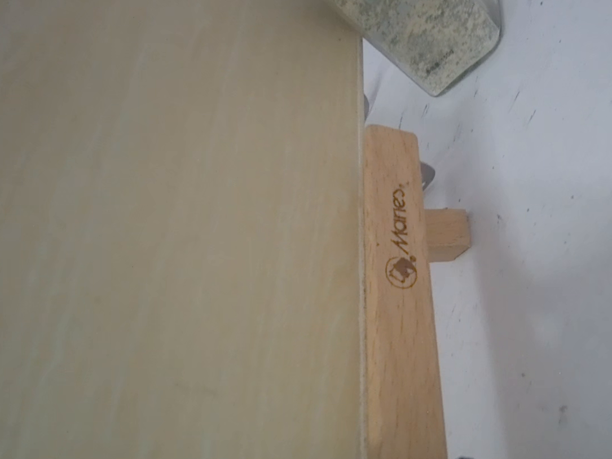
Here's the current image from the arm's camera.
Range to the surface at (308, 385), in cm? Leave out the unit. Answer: 9.6
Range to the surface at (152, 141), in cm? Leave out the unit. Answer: 12.3
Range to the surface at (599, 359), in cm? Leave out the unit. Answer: 9.7
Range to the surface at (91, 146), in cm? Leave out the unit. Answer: 11.9
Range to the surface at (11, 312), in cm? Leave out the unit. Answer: 9.9
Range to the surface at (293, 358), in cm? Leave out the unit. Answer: 10.0
